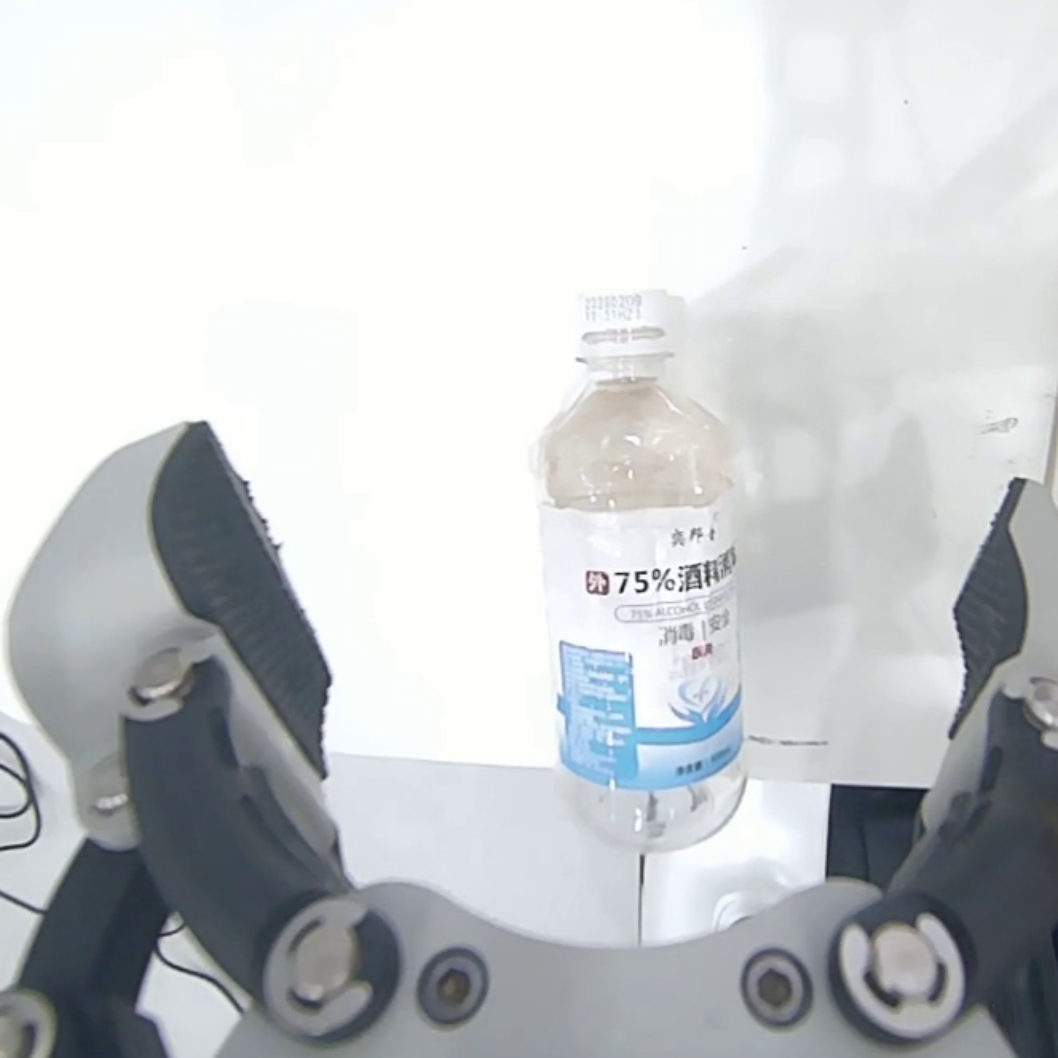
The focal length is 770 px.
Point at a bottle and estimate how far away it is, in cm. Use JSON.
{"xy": [632, 468], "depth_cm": 21.5}
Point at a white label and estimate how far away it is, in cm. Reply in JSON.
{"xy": [640, 591], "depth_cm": 21.5}
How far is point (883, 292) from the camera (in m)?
0.268
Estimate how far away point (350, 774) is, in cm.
99.0
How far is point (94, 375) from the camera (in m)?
0.287
